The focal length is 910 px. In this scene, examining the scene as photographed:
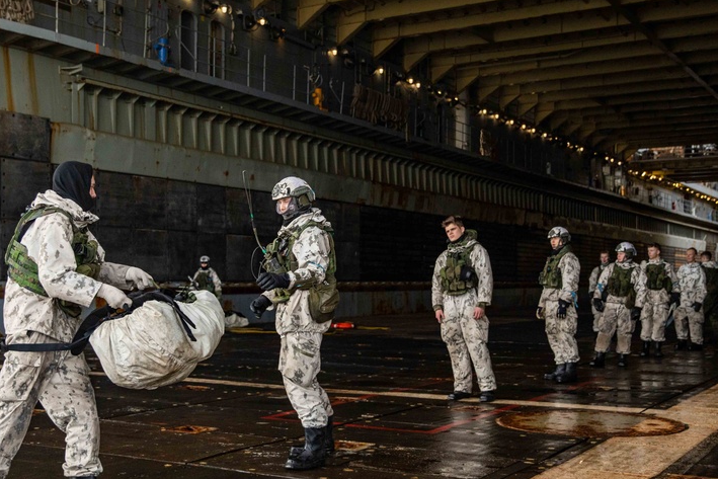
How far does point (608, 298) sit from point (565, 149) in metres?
33.7

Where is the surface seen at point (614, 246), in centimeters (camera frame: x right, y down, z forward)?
(1459, 42, 5324)

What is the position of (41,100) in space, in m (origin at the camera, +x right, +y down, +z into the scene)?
(-7.03, -3.07, 19.96)

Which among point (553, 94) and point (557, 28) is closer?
point (557, 28)

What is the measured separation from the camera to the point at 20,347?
4.88 meters

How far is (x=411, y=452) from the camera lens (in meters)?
6.98

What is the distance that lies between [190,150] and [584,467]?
61.9ft

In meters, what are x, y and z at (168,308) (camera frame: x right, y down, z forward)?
(-1.06, 0.38, 5.03)

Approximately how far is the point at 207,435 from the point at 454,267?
3.73 m

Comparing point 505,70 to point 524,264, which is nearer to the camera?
point 505,70

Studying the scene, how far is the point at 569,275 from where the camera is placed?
12.0m

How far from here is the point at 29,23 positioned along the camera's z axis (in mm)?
19338

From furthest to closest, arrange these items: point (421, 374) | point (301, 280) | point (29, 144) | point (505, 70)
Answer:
point (505, 70)
point (29, 144)
point (421, 374)
point (301, 280)

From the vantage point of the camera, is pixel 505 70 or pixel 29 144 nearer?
pixel 29 144

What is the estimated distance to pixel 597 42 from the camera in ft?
102

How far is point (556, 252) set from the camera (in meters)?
12.5

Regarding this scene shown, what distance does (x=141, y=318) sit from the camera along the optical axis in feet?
16.2

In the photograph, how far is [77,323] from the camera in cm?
520

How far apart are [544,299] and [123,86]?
43.4 ft

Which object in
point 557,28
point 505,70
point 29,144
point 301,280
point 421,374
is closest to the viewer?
point 301,280

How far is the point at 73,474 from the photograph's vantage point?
5.08 metres

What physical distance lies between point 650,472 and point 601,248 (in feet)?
152

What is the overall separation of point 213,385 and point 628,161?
1828 inches
